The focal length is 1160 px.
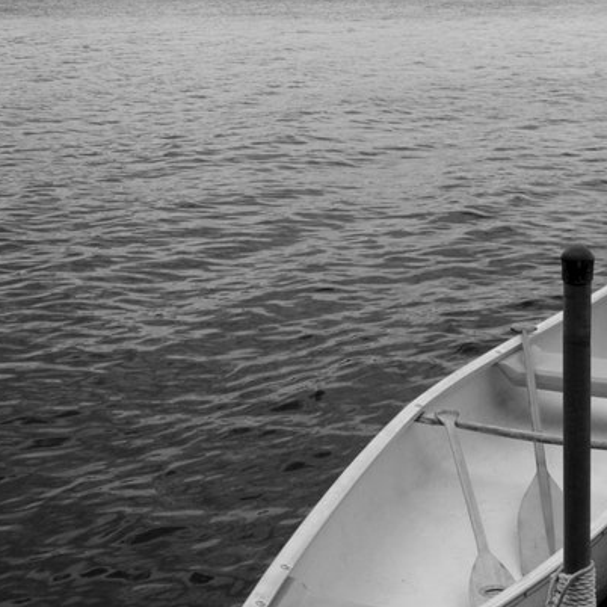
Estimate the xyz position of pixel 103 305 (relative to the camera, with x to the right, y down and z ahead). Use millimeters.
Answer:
(-2396, 15, 14286)

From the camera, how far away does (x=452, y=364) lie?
12310mm

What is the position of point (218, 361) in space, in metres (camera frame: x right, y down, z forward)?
(-0.89, 0.60, 12.39)

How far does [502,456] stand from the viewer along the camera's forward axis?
28.1 feet

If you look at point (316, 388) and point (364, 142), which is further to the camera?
point (364, 142)

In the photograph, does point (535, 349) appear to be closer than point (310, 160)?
Yes

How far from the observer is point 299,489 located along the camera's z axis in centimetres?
966

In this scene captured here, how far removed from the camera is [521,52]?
5212cm

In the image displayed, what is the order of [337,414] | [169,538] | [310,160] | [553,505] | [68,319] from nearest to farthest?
1. [553,505]
2. [169,538]
3. [337,414]
4. [68,319]
5. [310,160]

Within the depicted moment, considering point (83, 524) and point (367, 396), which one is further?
point (367, 396)

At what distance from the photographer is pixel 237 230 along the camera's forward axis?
18.1m

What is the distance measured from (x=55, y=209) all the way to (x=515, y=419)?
1228 cm

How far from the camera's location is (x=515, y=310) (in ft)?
46.0

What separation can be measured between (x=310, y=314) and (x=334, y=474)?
423 centimetres

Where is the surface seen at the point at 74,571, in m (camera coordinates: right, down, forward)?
(-1.60, 1.88, 8.52)

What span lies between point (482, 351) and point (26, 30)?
65608mm

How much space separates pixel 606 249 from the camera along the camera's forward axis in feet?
56.0

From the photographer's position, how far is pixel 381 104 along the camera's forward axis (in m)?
34.1

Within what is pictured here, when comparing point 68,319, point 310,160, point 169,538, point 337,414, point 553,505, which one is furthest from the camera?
point 310,160

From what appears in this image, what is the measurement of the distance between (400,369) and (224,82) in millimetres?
30310

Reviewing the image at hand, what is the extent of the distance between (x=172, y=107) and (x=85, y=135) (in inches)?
245

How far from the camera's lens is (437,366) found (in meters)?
12.3

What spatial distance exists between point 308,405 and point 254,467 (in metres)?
1.38
